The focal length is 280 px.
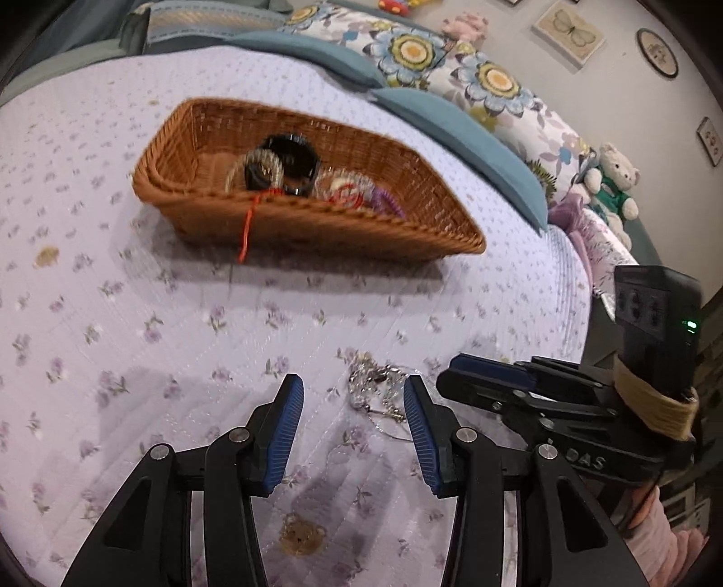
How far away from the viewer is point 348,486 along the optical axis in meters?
0.123

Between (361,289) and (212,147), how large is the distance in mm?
211

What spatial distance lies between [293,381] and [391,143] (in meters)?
0.309

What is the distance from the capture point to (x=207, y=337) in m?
0.137

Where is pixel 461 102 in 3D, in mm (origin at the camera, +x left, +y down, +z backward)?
(-353, -692, -697)

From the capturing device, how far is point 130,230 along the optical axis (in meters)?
0.142

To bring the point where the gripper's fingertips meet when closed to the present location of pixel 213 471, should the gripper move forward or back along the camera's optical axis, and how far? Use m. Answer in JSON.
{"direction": "back", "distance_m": 0.072}

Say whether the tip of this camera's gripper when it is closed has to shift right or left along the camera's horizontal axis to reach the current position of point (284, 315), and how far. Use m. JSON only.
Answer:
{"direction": "left", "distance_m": 0.044}

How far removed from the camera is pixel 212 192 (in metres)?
0.120

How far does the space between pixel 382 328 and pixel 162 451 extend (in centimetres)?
16.4

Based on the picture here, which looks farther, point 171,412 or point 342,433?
point 342,433

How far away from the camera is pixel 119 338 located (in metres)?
0.107

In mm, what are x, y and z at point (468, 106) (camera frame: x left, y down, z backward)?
(-377, -675, -693)

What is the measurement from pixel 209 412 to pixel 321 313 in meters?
0.098

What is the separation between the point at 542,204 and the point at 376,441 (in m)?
0.826

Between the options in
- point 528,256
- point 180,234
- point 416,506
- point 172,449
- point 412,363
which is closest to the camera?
point 172,449

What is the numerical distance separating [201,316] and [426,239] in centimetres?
15.7

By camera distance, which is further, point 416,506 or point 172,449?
point 416,506

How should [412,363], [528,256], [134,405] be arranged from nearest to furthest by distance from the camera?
[134,405], [412,363], [528,256]

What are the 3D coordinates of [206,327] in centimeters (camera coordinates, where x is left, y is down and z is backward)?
(8.3, 1.0, -13.9)

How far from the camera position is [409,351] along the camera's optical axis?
201mm

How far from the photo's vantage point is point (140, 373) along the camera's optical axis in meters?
0.105

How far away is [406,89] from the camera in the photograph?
2.071 feet

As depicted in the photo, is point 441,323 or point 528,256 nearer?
point 441,323

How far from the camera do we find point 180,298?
0.140 m

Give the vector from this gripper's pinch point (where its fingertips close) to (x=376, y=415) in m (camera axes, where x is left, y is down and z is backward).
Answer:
(-0.012, 0.028, -0.025)

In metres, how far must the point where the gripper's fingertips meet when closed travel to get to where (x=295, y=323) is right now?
0.060
